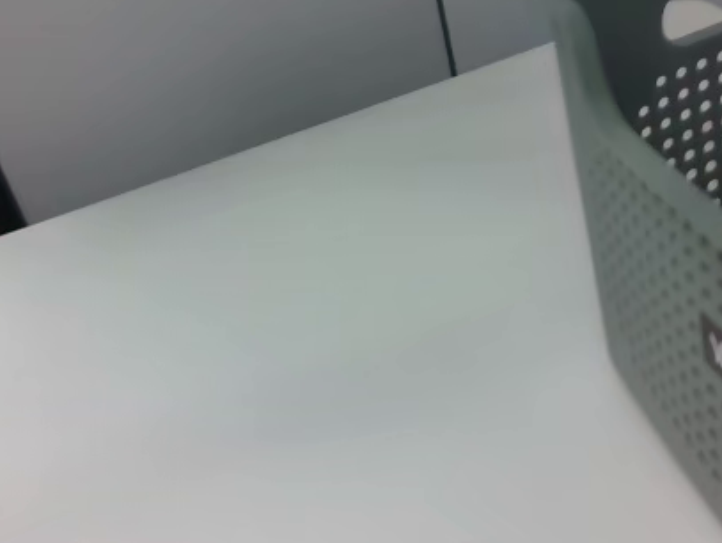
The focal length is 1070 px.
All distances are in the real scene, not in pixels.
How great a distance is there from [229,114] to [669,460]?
0.543m

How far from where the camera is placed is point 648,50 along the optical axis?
18.36 inches

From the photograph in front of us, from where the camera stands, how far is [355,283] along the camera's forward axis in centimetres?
62.0

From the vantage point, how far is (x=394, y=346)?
1.848ft

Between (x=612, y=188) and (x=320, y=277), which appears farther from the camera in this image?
(x=320, y=277)

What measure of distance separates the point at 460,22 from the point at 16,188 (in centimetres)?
39.7

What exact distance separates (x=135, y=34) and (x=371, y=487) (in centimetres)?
49.0

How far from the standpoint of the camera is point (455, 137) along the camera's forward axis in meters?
0.731

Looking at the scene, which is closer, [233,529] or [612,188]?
[612,188]

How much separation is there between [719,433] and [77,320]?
1.350 feet

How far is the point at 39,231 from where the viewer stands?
2.522 ft

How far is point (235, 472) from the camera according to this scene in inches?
20.30

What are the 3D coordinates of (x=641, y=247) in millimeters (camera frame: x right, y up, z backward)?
(101, 9, -395)

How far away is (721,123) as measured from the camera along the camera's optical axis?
49.4 centimetres

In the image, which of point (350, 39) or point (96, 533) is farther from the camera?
point (350, 39)

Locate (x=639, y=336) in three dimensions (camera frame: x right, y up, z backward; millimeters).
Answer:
(110, -26, -435)

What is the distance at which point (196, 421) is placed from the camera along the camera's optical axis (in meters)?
0.554

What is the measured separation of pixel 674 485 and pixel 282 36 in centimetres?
55.1

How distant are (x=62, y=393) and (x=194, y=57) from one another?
0.358 meters

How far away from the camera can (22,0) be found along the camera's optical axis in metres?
0.806

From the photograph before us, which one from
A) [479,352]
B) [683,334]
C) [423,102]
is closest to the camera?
[683,334]

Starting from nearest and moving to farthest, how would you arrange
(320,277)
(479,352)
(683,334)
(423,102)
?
1. (683,334)
2. (479,352)
3. (320,277)
4. (423,102)

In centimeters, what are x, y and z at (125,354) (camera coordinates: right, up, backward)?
(-13.7, -4.8, -61.8)
